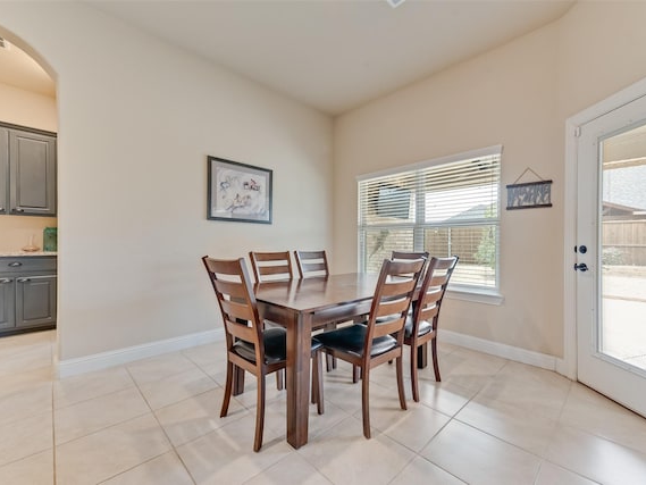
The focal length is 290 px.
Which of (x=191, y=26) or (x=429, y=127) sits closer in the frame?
(x=191, y=26)

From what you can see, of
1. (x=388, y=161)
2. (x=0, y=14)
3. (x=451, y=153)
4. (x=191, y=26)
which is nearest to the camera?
(x=0, y=14)

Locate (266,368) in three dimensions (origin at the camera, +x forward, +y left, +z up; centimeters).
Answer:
(152, 30, -66)

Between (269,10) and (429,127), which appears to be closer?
(269,10)

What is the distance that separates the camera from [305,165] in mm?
3948

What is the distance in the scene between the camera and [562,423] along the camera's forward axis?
1.69m

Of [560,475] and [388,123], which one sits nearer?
[560,475]

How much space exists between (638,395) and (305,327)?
2.08m

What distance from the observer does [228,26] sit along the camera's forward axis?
255cm

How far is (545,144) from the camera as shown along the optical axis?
2.45 m

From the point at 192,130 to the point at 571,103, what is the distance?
3321mm

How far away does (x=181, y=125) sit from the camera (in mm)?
2818

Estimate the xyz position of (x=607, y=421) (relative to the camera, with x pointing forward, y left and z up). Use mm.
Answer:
(1694, -1678, -1055)

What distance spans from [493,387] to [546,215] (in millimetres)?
1489

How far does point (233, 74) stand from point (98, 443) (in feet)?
11.1

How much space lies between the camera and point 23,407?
1.82 metres

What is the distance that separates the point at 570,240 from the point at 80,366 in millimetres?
3978

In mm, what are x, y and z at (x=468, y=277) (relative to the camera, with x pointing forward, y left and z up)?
(2971, -1500, -362)

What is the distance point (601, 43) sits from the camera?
6.68 ft

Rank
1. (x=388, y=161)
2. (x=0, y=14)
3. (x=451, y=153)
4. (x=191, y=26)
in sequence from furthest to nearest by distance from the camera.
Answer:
(x=388, y=161)
(x=451, y=153)
(x=191, y=26)
(x=0, y=14)

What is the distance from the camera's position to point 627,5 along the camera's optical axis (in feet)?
6.05

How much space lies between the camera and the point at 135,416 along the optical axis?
1743 millimetres

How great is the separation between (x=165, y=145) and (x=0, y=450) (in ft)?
7.66
